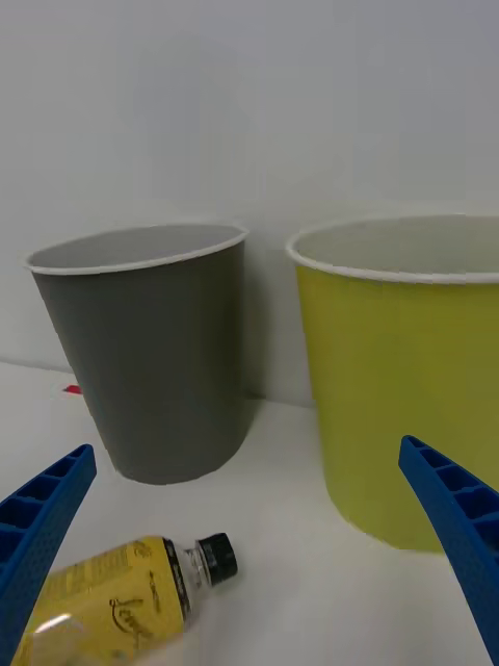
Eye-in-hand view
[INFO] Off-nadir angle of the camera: 66°
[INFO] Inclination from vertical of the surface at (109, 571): 88°
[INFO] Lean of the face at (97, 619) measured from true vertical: 42°
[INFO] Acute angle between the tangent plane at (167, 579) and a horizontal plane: 44°
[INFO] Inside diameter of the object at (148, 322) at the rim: 18.4 centimetres
